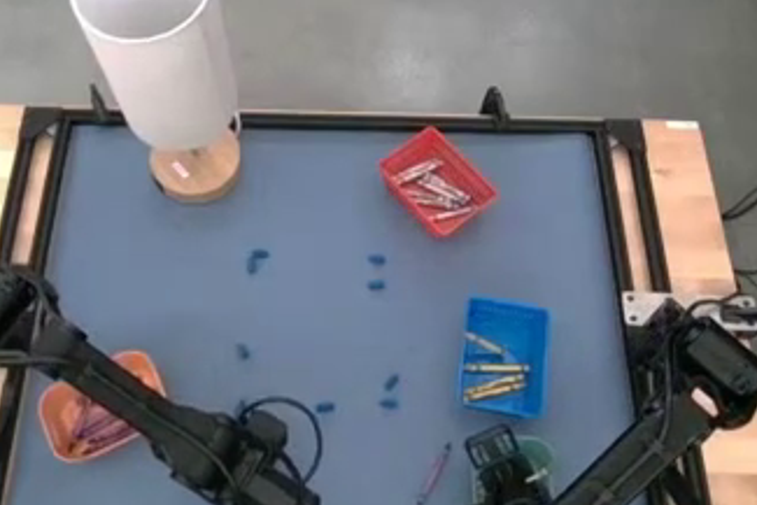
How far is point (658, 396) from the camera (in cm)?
63.1
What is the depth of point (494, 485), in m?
0.831
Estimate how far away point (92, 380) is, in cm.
67.8
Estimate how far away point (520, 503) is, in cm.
76.3
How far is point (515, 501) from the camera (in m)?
0.772
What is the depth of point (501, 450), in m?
0.817
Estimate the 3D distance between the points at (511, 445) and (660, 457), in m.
0.208
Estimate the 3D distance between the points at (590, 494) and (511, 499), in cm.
15.7
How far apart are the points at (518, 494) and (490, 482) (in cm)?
4.6
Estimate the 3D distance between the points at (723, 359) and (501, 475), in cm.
27.3
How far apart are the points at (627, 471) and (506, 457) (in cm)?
19.6
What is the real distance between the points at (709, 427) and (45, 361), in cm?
57.2
